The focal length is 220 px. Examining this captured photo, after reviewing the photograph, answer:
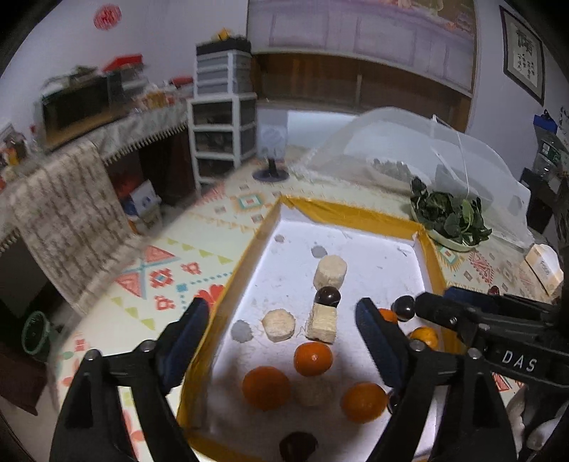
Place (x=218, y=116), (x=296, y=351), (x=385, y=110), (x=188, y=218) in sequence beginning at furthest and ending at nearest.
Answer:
1. (x=218, y=116)
2. (x=385, y=110)
3. (x=188, y=218)
4. (x=296, y=351)

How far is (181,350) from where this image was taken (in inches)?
2.96

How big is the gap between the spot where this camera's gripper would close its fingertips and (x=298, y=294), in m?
0.11

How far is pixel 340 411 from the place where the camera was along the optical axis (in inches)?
5.42

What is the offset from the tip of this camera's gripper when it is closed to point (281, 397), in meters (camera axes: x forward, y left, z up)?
(0.001, 0.000, -0.081)

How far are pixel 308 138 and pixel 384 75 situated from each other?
0.87 meters

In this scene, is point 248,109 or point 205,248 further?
point 248,109

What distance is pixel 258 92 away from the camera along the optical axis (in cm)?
133.3

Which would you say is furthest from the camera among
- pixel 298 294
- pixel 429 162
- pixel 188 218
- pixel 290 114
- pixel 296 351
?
pixel 290 114

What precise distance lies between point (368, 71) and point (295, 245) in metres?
1.46

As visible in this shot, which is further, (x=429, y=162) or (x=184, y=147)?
(x=184, y=147)

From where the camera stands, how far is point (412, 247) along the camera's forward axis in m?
0.30

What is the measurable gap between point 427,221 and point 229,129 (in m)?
1.26

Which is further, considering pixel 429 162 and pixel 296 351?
pixel 429 162

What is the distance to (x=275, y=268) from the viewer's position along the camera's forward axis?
264mm

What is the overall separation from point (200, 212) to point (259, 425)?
325mm

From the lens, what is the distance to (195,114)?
121.8 centimetres

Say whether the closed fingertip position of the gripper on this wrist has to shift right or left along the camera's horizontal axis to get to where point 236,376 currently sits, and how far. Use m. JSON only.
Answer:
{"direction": "left", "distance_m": 0.040}

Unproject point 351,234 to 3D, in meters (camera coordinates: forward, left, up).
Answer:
(0.321, -0.104, 0.010)

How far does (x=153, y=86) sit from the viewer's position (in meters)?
0.96

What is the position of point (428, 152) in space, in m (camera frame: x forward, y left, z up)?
(0.461, -0.395, 0.241)

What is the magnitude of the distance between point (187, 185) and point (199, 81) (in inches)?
30.77

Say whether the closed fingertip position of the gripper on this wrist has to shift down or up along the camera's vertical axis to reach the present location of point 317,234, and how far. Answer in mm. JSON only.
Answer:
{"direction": "up", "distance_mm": 44}

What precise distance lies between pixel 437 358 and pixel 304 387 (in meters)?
0.12

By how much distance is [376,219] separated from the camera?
12.02 inches

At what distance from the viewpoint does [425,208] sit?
0.35 metres

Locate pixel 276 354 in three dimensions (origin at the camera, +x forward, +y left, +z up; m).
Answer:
(0.181, 0.006, -0.103)
